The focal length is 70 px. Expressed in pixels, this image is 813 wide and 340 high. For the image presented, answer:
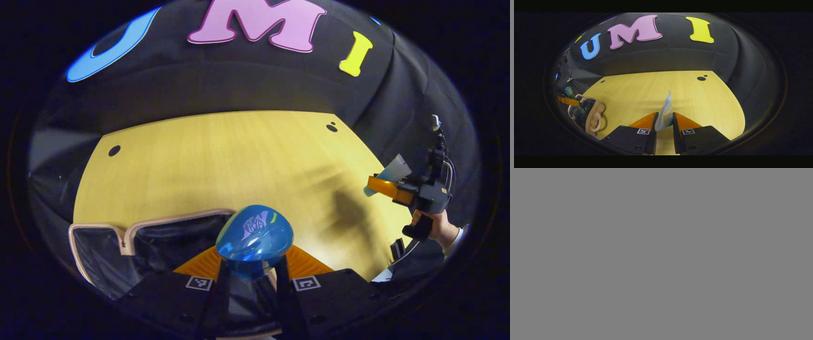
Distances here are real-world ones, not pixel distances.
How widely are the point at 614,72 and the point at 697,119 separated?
0.806m

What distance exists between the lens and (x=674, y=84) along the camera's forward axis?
372 mm

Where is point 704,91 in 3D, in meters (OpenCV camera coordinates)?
(0.200, 0.009, 0.302)

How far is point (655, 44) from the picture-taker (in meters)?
0.365

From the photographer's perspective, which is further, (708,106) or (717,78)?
(717,78)

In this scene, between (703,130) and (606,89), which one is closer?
(703,130)

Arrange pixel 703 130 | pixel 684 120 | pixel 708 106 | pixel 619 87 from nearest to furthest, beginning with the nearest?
pixel 703 130 < pixel 684 120 < pixel 708 106 < pixel 619 87

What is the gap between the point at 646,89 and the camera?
0.372 meters

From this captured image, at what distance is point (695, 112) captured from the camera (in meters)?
0.220

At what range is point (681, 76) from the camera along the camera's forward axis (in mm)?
433

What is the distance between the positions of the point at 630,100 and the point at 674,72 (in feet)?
1.182

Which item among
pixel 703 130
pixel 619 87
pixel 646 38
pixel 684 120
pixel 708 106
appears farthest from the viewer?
pixel 619 87

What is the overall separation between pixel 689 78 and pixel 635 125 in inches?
15.93

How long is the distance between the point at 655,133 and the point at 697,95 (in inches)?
10.68

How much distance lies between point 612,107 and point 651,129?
0.311 metres

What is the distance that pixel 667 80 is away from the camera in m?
0.413

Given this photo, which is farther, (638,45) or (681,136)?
(638,45)

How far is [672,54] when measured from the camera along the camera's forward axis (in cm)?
42.7

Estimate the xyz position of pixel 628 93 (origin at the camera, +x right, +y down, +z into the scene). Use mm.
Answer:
(-197, 27, 356)

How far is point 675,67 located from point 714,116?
1.525 feet

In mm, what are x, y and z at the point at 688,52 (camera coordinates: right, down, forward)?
(174, -291, 399)

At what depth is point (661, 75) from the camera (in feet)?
1.556

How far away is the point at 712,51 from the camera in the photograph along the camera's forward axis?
0.337 meters
